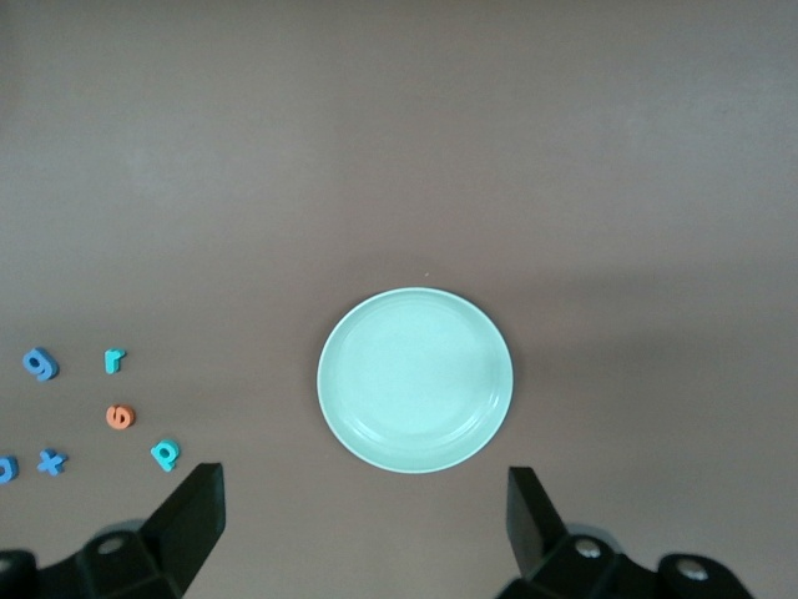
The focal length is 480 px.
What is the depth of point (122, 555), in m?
0.102
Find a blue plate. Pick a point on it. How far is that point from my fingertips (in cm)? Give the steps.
Where the fingertips would meet: pixel (370, 477), depth ≈ 16.4 cm
Blue plate: pixel (414, 381), depth ≈ 50.9 cm
Forward = object depth - fingertip depth = 50.9 - 16.4 = 34.5 cm
Right of the fingertips ≈ 2.4 cm
Down from the fingertips ≈ 2.4 cm
Total distance = √(forward² + right² + down²) = √(34.5² + 2.4² + 2.4²) = 34.7 cm
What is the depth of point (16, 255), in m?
0.489
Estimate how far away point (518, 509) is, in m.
0.135
